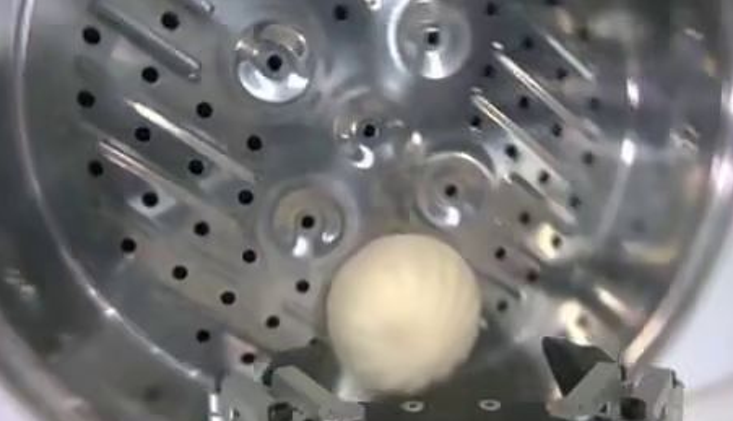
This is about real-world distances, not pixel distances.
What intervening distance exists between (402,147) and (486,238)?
65 mm

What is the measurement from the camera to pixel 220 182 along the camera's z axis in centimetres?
24.7

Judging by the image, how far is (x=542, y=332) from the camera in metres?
0.280

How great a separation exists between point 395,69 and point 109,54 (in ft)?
0.386

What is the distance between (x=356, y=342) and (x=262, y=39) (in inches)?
5.46

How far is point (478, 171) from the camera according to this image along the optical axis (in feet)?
0.874

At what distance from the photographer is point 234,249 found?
25.6 cm

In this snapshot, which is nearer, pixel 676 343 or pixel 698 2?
pixel 698 2

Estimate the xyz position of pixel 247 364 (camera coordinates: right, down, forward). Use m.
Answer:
(-0.058, 0.076, 0.269)

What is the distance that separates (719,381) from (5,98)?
25.17 inches

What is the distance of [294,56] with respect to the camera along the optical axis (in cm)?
23.9

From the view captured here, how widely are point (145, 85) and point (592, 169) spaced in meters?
0.216

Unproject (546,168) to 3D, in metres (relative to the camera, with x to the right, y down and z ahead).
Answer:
(0.093, -0.022, 0.272)

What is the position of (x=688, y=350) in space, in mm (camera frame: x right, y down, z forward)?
(329, 143, 517)

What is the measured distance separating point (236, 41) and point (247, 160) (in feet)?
0.165

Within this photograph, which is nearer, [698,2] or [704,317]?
[698,2]

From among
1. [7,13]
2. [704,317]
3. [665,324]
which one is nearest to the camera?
[7,13]

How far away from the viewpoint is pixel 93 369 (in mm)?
216

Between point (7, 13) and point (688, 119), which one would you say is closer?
point (7, 13)

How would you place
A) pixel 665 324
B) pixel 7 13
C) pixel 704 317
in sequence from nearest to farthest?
pixel 7 13
pixel 665 324
pixel 704 317

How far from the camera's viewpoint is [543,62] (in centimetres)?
26.1

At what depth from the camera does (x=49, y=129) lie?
0.744ft

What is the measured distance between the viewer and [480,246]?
27.5 cm
